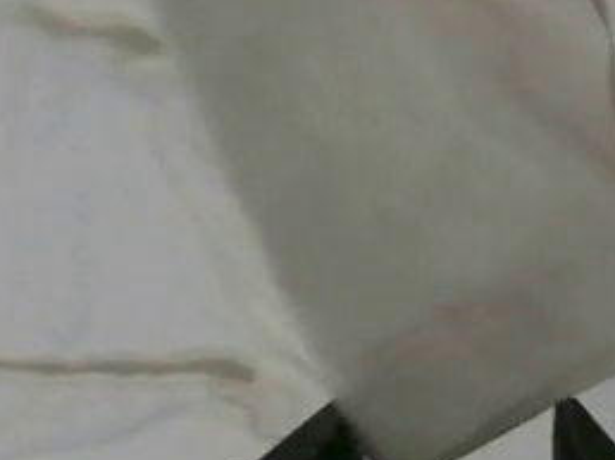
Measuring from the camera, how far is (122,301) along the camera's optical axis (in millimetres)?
268

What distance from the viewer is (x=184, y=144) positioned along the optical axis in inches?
9.09

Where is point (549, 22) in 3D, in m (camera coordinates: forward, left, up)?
(0.161, -0.042, 0.036)

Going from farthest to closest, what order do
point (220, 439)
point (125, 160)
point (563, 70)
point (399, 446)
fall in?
point (220, 439) → point (125, 160) → point (563, 70) → point (399, 446)

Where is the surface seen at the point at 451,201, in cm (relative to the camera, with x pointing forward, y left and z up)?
(14.3, -2.2, 0.4)

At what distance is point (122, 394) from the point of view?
0.287 meters

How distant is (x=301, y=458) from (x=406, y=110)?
0.058m

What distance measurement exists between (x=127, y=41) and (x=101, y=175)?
0.128ft

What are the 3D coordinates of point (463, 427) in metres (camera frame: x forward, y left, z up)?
(0.137, -0.023, -0.029)

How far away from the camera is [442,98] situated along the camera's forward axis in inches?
5.79

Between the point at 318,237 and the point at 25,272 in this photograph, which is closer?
the point at 318,237

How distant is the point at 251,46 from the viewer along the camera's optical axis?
15.2 centimetres

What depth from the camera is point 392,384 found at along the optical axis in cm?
13.8

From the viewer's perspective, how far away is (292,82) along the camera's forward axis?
14.9 cm

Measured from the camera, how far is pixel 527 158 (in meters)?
0.147

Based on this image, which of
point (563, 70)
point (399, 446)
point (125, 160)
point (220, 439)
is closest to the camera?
point (399, 446)

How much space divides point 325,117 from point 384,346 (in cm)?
3.6

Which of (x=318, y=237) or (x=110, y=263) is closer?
(x=318, y=237)

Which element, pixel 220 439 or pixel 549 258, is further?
pixel 220 439

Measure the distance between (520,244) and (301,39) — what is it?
0.047 meters

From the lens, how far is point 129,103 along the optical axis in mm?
233

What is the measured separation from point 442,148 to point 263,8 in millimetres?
36

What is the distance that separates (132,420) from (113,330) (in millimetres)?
33
